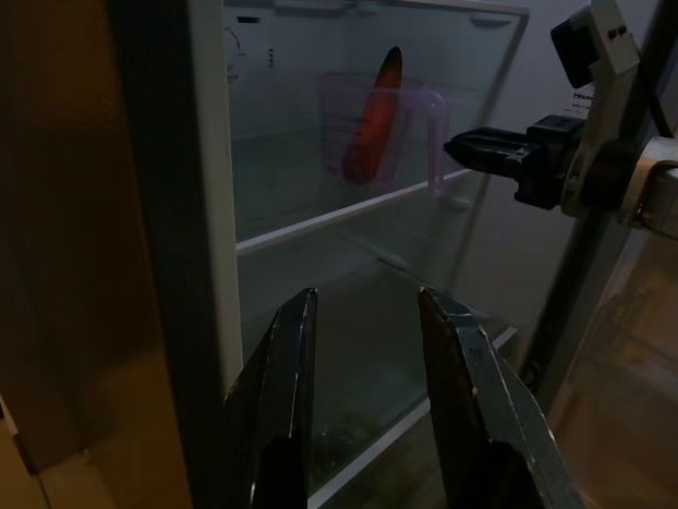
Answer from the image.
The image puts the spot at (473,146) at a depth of 0.356 meters.
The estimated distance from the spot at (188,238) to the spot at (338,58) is 0.545 meters.
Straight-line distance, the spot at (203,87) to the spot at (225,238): 0.070 meters.
